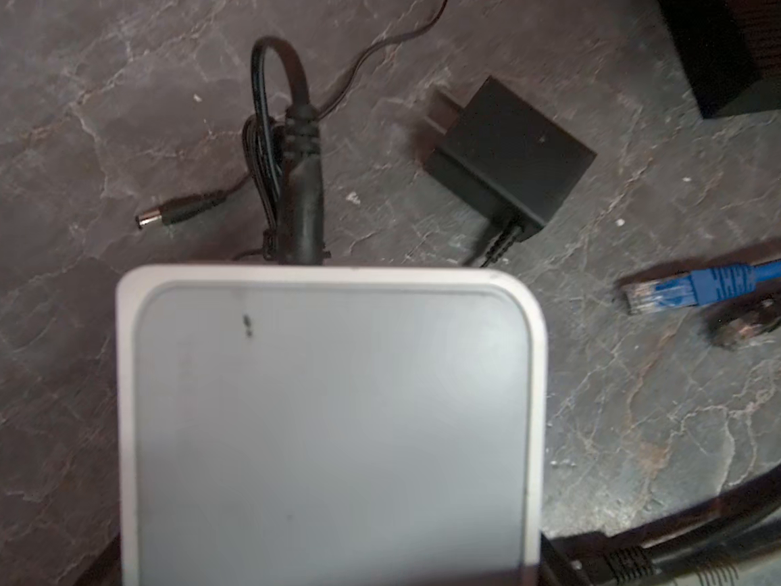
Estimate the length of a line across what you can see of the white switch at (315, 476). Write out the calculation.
Real size ≈ 7.0 cm
Edges: (119, 476), (542, 476)
Apparent size = 542 - 119 = 423 px
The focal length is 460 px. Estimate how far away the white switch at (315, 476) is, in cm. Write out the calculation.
Depth = focal length * real size / apparent size = 460 * 7.0 / 423 = 7.6 cm
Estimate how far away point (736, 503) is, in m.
0.168
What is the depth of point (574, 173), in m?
0.170
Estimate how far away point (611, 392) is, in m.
0.175
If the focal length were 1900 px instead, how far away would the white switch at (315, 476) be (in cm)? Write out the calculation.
Depth = focal length * real size / apparent size = 1900 * 7.0 / 423 = 31.4 cm
